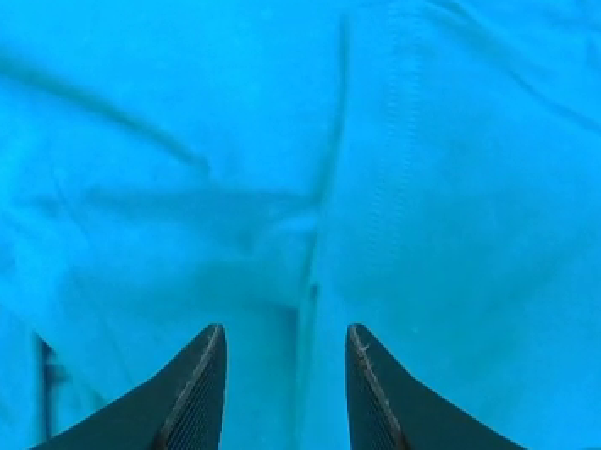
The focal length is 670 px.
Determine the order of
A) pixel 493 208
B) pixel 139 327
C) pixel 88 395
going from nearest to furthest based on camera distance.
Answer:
pixel 493 208
pixel 139 327
pixel 88 395

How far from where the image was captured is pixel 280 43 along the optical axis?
0.224 metres

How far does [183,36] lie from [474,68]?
100 millimetres

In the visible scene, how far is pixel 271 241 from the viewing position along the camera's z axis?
20.8 centimetres

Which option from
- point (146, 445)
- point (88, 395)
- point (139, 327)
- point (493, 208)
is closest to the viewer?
point (146, 445)

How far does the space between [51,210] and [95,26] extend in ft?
0.237

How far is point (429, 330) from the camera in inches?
8.18

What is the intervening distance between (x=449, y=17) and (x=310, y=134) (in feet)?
0.185

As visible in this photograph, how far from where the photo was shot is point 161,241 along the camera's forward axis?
0.211 meters

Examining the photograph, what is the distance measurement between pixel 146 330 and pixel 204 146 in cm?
6.7

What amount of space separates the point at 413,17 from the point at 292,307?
0.318 feet

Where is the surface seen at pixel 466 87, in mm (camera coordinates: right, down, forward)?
(50, -41, 202)

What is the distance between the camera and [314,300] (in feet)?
0.679

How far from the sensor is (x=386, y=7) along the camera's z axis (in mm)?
208

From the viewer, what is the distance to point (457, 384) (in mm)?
209

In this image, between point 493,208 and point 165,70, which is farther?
point 165,70

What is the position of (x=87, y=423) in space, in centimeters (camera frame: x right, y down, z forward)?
(-2.9, 2.7, 9.0)

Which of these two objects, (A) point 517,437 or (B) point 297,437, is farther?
(B) point 297,437

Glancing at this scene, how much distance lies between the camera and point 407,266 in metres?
0.205

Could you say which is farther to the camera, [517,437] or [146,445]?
[517,437]

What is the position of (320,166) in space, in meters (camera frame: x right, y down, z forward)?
(0.007, -0.019, 0.224)

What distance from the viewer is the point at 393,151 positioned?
20.9cm
